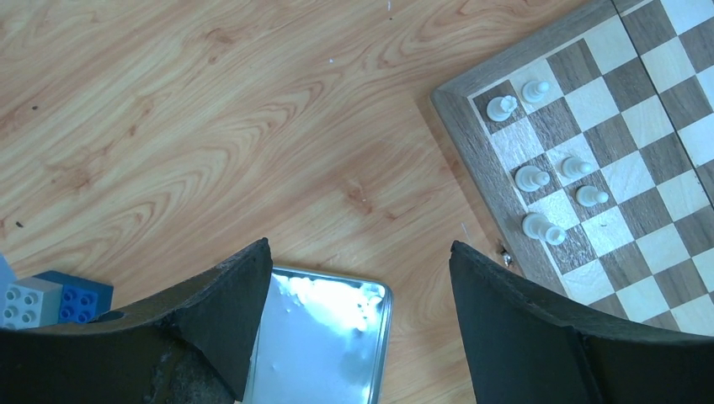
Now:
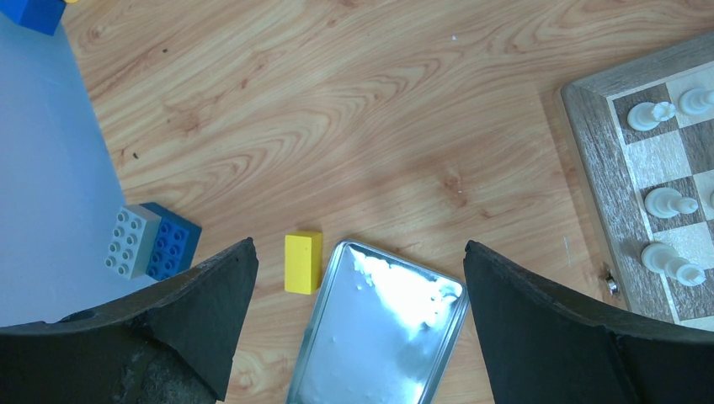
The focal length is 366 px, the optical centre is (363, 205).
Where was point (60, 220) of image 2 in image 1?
out of view
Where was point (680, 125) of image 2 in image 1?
[527, 112]
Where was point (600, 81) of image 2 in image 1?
[459, 83]
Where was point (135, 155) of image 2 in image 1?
[18, 224]
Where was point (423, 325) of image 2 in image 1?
[355, 331]
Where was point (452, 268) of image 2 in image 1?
[371, 271]
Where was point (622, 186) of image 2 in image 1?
[496, 170]
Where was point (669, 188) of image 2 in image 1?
[530, 165]
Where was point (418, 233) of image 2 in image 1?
[334, 246]
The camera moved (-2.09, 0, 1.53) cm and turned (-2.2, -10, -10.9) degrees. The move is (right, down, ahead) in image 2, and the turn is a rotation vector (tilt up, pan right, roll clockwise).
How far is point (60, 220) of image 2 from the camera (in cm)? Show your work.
Same point in image 1: out of view, so can't triangulate
Depth: about 34.7 cm
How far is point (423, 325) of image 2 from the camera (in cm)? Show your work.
Same point in image 1: (355, 331)
Lens distortion: small
Without the rotation = (355, 331) rotated by (2.2, 10, 10.9) degrees = (396, 319)
Disparity in x = 396 - 423 = -27 px
Pixels from centre = 396 - 363 = 33 px
Depth = (focal length * move right - pixels from centre * move ahead) / disparity = (366 * (-2.09) - 33 * 1.53) / (-27) = (-764.94 - 50.49) / (-27) = -815.43 / (-27) = 30.2 cm
